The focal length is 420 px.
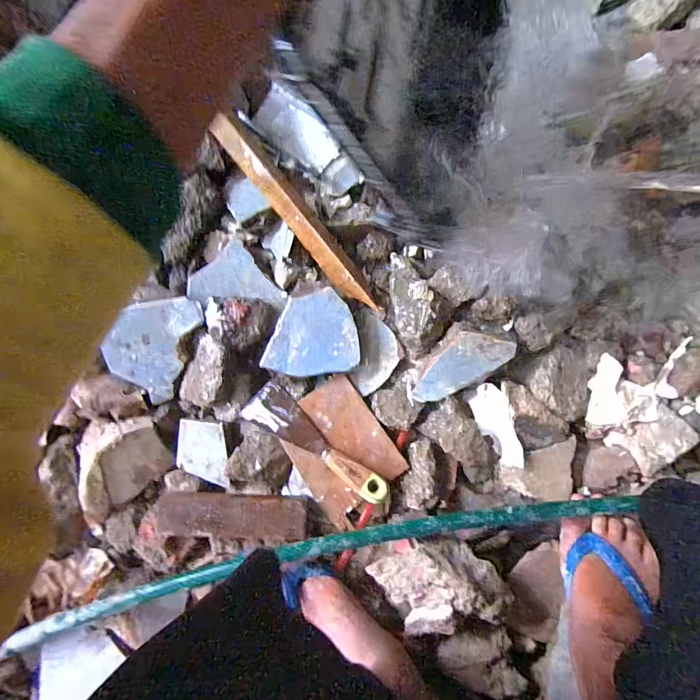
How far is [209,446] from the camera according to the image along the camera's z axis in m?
0.540

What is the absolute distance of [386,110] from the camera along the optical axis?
1.226 ft

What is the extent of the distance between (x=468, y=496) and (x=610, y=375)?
0.755 feet

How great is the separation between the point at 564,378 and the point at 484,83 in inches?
14.14

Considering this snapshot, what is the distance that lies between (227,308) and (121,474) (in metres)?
0.248

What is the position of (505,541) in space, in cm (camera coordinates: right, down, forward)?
(19.3, 23.8, 52.2)

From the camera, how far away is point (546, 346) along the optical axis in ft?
1.741

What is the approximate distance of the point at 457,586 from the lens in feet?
1.478

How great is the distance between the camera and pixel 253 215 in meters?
0.567

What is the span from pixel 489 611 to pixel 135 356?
0.513 m

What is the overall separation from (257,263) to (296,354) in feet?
0.459

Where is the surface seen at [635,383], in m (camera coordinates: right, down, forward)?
(0.355, 0.041, 0.522)

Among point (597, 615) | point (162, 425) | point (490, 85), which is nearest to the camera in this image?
point (597, 615)

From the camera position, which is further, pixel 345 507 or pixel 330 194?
pixel 330 194

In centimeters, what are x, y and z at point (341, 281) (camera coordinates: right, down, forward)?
(-1.1, -8.9, 55.0)

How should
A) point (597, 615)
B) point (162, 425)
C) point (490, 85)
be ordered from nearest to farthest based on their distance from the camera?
point (597, 615) < point (490, 85) < point (162, 425)

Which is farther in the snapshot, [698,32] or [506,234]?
[698,32]

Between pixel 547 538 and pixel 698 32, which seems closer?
pixel 547 538

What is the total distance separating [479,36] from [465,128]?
0.089 m

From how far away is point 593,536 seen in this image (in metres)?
0.473

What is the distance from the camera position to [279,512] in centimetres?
49.7

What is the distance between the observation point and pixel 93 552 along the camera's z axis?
53.7 centimetres

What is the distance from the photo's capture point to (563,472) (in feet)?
1.652
